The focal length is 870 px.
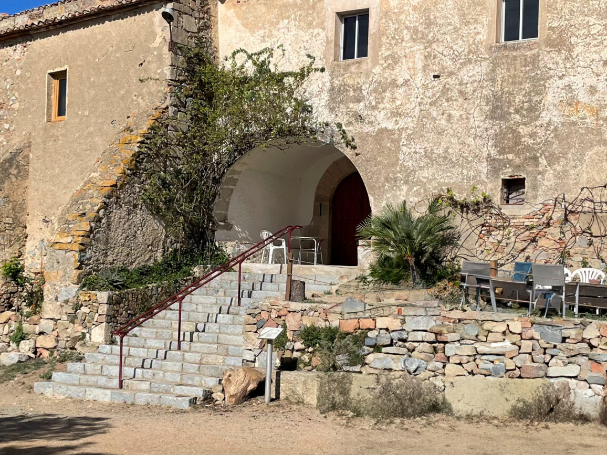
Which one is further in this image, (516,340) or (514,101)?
(514,101)

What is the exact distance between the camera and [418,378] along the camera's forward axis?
36.5 feet

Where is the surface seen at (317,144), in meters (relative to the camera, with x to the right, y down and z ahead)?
(0.26, -1.58, 16.61)

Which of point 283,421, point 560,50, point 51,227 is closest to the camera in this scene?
point 283,421

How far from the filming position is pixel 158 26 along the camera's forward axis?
1635 cm

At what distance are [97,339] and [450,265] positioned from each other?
6036 millimetres

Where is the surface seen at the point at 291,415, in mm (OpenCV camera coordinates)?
(-162, 2336, 10802)

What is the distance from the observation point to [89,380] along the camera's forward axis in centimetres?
1241

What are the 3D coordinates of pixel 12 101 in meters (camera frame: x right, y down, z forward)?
(-6.28, -2.73, 18.41)

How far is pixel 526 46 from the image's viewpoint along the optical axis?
582 inches

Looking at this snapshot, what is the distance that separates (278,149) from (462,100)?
155 inches

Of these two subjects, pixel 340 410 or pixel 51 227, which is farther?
pixel 51 227

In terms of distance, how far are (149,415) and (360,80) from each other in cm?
782

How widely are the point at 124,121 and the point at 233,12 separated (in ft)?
10.2

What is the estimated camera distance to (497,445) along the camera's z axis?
31.0 feet

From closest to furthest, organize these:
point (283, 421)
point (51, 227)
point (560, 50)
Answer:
point (283, 421) → point (560, 50) → point (51, 227)

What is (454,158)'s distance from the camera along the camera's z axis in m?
15.2

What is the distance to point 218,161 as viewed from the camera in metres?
16.8

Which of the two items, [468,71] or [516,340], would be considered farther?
[468,71]

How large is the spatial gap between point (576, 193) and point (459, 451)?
6.53 m

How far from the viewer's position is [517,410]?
34.4 feet

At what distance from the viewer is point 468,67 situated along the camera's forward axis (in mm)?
15177

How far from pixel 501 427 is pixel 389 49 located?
7.89 m
